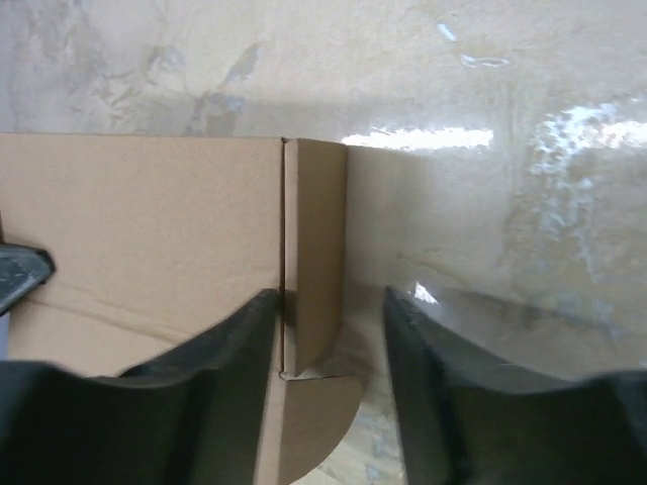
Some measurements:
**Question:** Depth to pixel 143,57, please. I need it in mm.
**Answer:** About 284 mm.

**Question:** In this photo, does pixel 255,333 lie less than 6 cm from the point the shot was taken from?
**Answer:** No.

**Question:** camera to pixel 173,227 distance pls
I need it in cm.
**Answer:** About 16.5 cm.

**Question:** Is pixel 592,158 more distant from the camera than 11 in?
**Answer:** No.

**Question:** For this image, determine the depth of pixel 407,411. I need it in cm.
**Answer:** About 10.3 cm.

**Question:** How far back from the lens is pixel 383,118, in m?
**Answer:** About 0.169 m.

